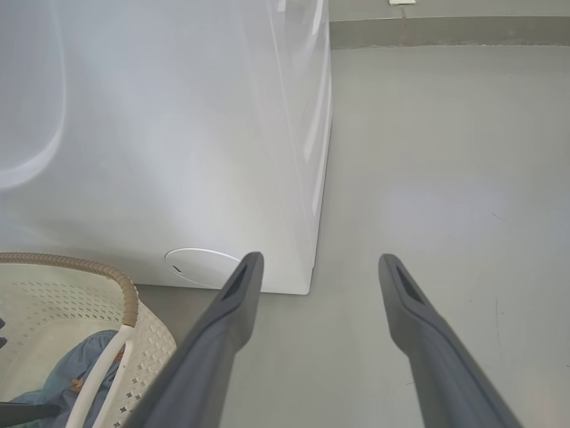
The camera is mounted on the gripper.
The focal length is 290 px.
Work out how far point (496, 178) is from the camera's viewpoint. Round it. Maybe 44 centimetres.
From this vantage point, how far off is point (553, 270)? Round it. 33 centimetres.
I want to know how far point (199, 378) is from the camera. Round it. Estimated at 6 centimetres.
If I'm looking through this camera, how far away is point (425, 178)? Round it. The camera is 46 centimetres from point (425, 178).
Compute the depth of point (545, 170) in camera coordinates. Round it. 43 centimetres, roughly.
